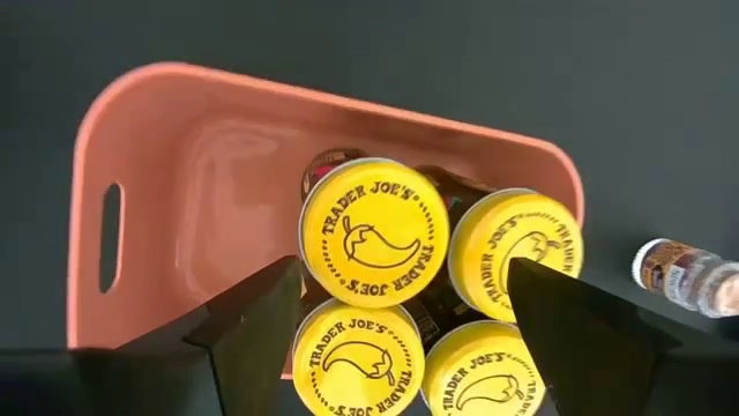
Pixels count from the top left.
If the bright yellow lid located at <373, 218> started tipping sideways toward the yellow-lidded jar located at <516, 224>, which side of the bright yellow lid located at <373, 218>, right or left as the camera sees it, would need a brace?
Right.
Pulling the coral plastic tray located at <203, 138> to centre it in the picture: is the leading edge its left or right side?
Right.
Would the coral plastic tray located at <203, 138> mostly fit inside a crop of the image's right half?
No.
After exchanging the two side halves of this picture, would the right half contain the yellow-lidded jar located at <516, 224>?
No.
